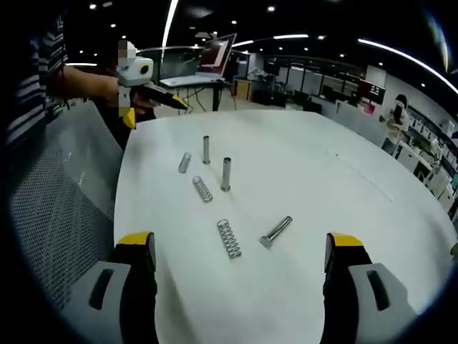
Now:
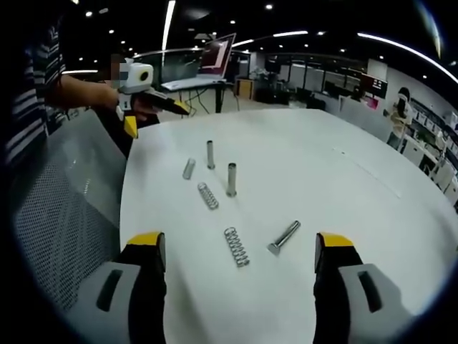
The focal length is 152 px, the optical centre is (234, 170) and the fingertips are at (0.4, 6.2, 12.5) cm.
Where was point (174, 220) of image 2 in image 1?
[168, 213]
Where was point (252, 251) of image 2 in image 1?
[245, 243]
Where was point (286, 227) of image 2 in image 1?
[279, 221]
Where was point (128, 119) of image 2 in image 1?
[127, 111]
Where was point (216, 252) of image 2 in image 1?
[208, 244]
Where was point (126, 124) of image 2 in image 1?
[125, 115]
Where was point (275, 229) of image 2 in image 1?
[268, 223]
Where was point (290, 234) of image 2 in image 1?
[282, 228]
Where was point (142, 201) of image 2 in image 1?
[138, 194]
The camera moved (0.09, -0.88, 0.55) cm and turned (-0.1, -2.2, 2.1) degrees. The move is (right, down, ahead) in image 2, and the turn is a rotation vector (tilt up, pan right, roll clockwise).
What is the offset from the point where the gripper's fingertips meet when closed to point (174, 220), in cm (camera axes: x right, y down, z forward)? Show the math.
In image 1: (168, 213)
Lens distortion: small
Corrected for the turn = (168, 213) rotated by (0.1, 2.2, -2.1) degrees = (176, 214)
Shift in y = 214 − 220 = -6 px, too small to triangulate
Depth by eye ≈ 20.1 cm
Right of the camera ≈ -8.7 cm
Down from the camera ≈ 7.2 cm
From the fingertips = (right, down, depth) − fingertips = (-8.7, 7.2, 20.1) − (0.4, 6.2, 12.5) = (-9.1, 1.0, 7.6) cm
Is that point where the fingertips would close? no
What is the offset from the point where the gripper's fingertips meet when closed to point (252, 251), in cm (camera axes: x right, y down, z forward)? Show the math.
In image 1: (245, 243)
Lens distortion: too large to triangulate
Depth by eye ≈ 16.7 cm
Right of the camera ≈ 2.2 cm
Down from the camera ≈ 9.9 cm
From the fingertips = (right, down, depth) − fingertips = (2.2, 9.9, 16.7) − (0.4, 6.2, 12.5) = (1.8, 3.7, 4.2) cm
Is that point where the fingertips would close? no
